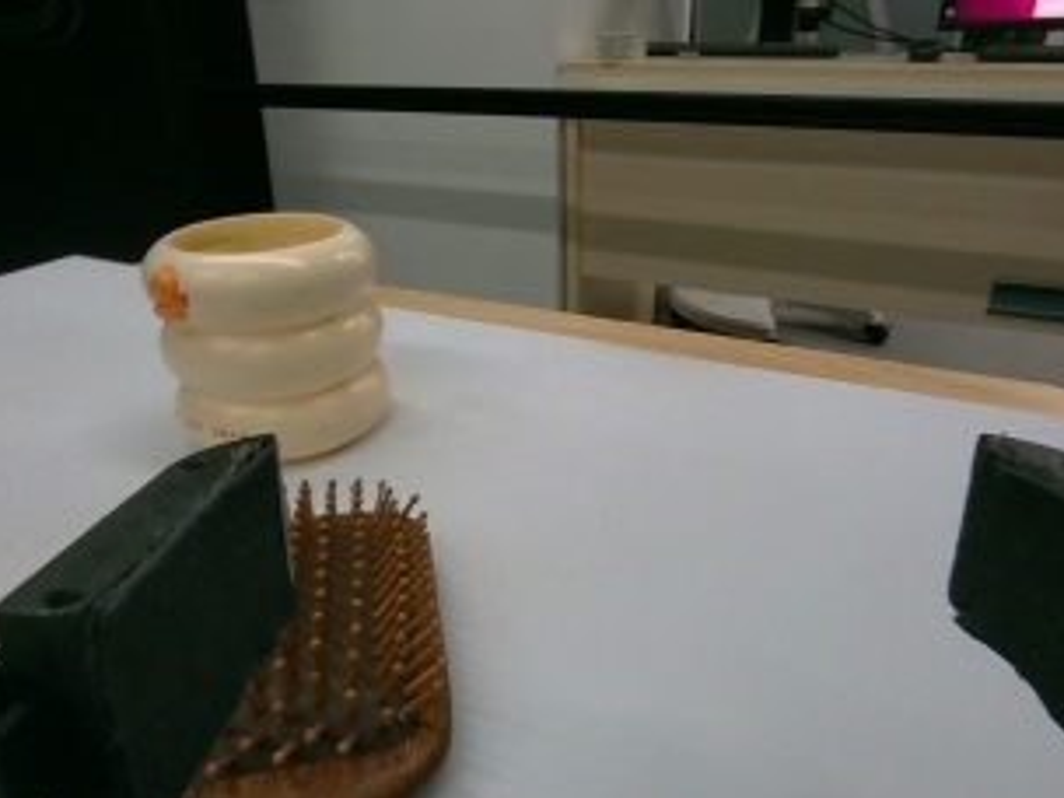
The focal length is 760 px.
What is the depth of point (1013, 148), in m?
1.195
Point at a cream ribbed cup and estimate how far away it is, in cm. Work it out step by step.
Location: (260, 278)
Edge pixels: (162, 349), (378, 325)
Size in the image = sqrt((378 - 162)**2 + (349 - 325)**2) = 217 px
Actual size ~ 9.5 cm
Distance = focal length * actual size / size in the image = 760 * 9.5 / 217 = 33.3 cm
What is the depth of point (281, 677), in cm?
20.6
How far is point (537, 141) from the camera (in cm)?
152.4
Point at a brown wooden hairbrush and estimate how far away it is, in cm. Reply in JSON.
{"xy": [334, 743], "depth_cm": 19.5}
